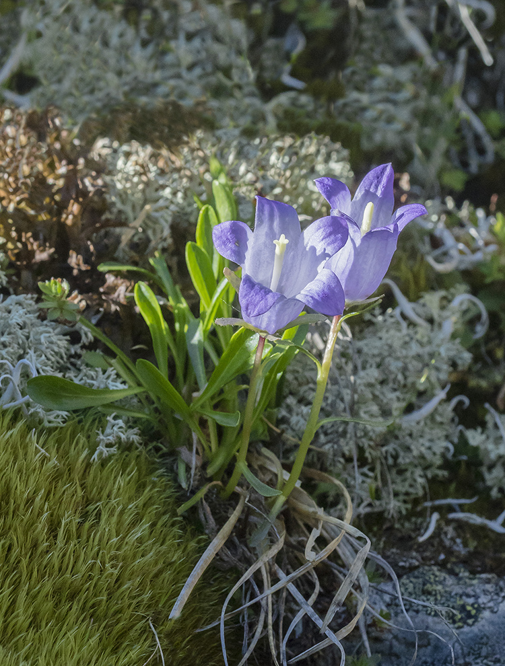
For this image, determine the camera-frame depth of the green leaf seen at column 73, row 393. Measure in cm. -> 18.2 cm.
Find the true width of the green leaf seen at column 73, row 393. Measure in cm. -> 0.6 cm.
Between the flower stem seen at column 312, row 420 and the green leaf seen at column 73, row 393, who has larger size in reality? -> The flower stem.
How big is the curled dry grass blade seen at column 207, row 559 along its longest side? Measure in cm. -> 3.2 cm.
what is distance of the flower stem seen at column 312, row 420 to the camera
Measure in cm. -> 17.3 cm.
